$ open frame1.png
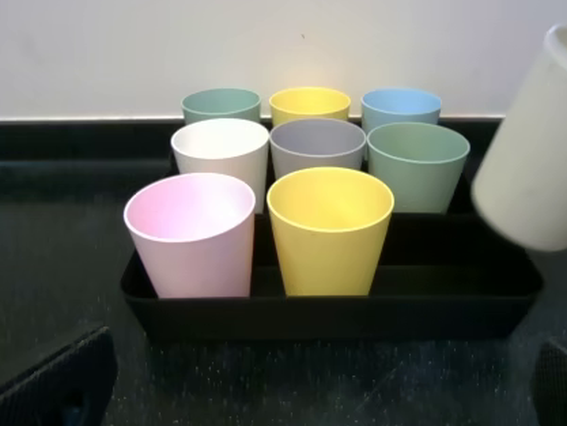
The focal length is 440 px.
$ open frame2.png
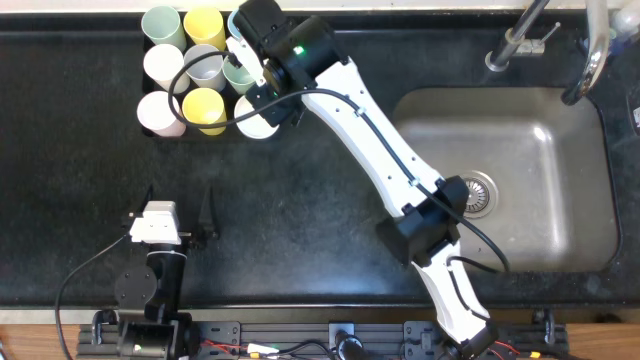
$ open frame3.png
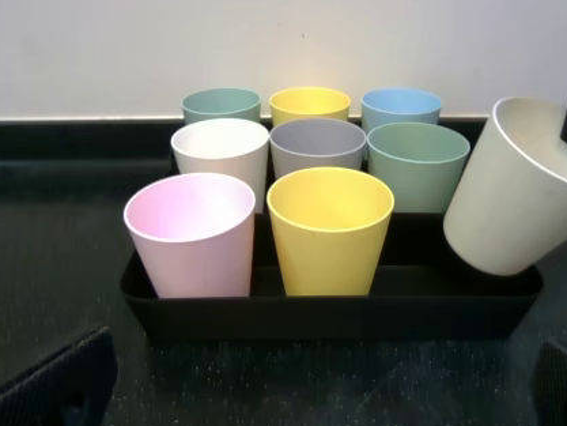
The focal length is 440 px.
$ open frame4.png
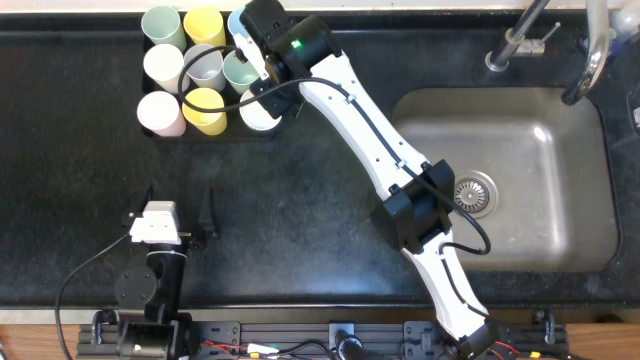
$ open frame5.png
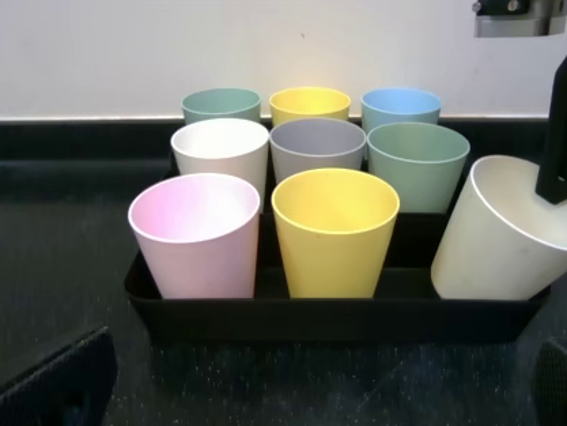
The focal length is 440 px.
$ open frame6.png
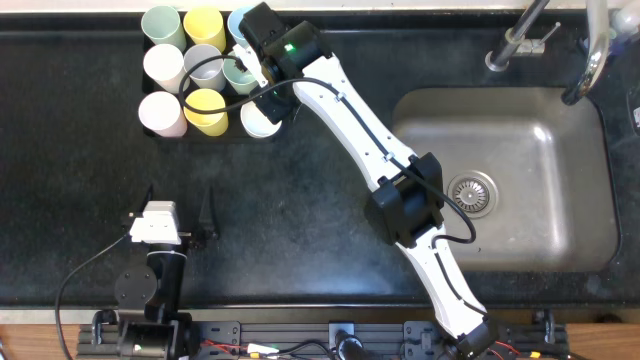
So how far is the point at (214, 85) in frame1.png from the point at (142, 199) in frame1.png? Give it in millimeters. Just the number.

230

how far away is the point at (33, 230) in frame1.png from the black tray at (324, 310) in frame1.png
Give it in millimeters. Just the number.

284

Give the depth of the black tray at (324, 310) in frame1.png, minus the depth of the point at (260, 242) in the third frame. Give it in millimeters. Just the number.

-74

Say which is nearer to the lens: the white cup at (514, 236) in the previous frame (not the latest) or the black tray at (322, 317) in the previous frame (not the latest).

white cup

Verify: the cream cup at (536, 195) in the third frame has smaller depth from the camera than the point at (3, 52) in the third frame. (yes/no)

yes

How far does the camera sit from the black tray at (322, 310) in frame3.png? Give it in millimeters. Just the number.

257

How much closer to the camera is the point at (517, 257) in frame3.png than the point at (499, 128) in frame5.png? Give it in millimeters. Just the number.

228

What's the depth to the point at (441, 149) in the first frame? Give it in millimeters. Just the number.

346

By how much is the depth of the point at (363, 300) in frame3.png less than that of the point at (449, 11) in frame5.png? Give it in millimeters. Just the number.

166

